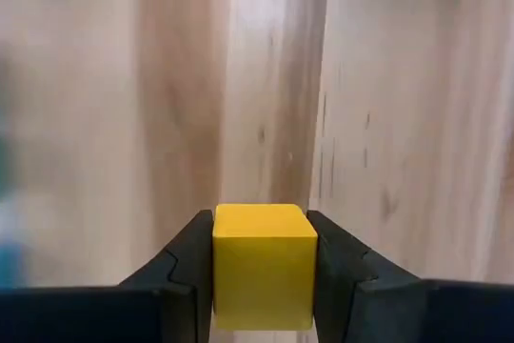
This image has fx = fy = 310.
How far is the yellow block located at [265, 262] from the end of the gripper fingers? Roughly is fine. Around 3 cm
